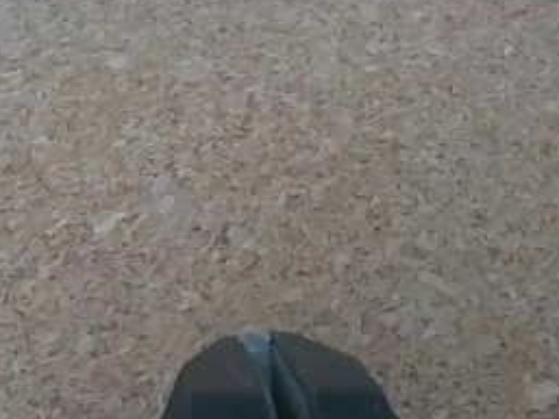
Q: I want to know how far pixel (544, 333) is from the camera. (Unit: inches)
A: 4
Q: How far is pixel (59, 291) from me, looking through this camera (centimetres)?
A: 11
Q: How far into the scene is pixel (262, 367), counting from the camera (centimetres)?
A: 9
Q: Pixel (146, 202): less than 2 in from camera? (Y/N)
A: N
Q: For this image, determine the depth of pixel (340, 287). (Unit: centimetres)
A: 11
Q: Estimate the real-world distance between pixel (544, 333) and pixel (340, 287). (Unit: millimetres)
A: 26
